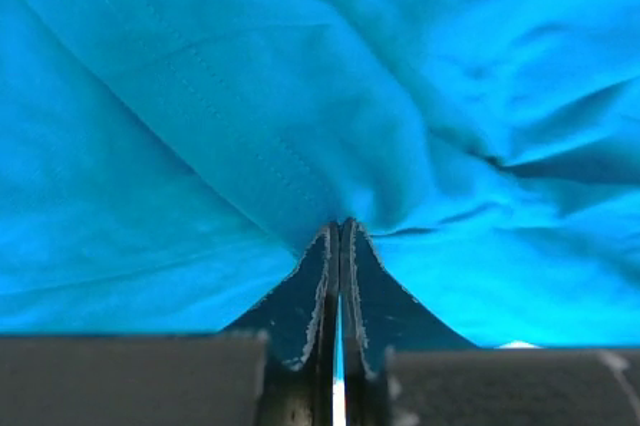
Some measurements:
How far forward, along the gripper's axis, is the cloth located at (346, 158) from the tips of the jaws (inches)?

1

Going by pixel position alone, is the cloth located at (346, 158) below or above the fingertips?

above

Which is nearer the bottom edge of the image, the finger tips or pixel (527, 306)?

pixel (527, 306)

